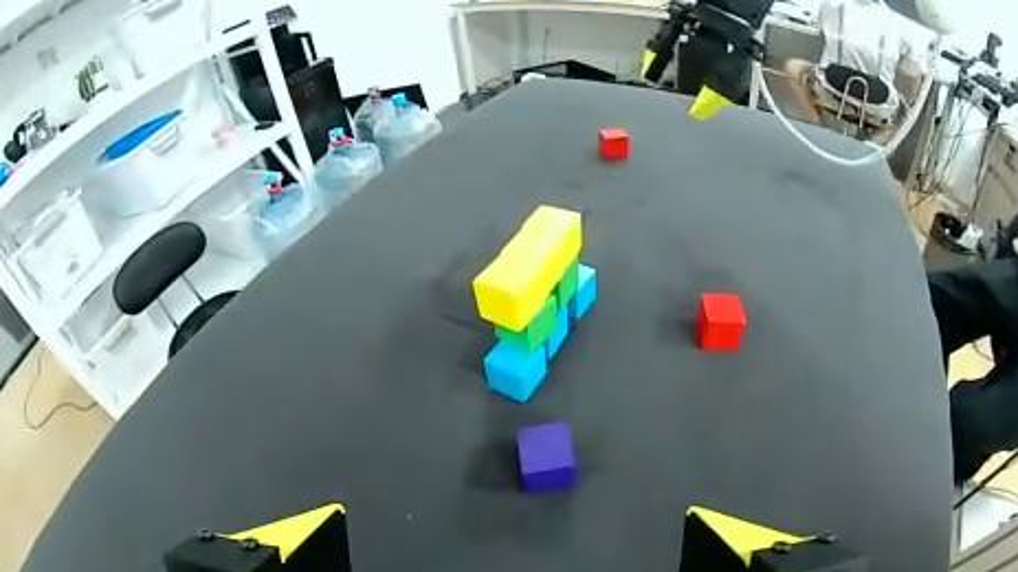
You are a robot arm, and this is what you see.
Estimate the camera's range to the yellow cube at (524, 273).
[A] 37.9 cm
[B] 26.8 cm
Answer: [B] 26.8 cm
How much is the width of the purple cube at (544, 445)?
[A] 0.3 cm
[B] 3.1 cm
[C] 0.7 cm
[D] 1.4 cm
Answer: [B] 3.1 cm
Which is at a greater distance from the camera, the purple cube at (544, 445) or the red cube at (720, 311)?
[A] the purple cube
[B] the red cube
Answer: [B] the red cube
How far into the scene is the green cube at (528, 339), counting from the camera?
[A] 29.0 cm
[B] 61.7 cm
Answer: [A] 29.0 cm
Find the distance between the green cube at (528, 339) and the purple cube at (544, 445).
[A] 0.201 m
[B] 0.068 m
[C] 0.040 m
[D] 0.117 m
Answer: [B] 0.068 m
